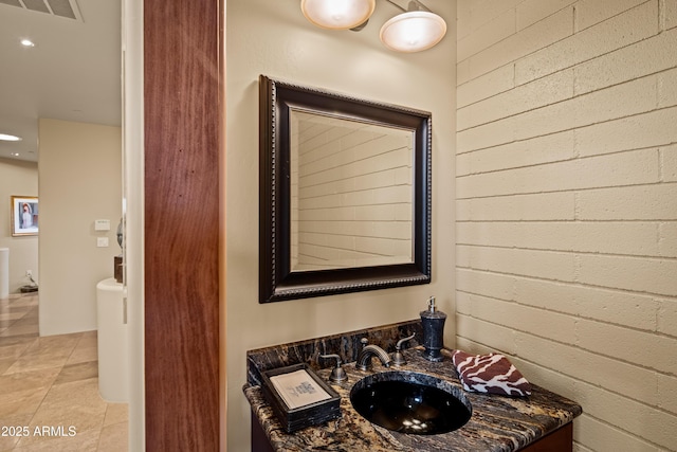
When the black vessel sink at pixel (410, 402) and the spot at pixel (160, 312) are compared by camera distance, the farther is the black vessel sink at pixel (410, 402).
Relative to the camera, the soap dispenser at pixel (433, 331) sits at a depth of 1.5 m.
The camera depth at the spot at pixel (389, 168) is 1.5 m.
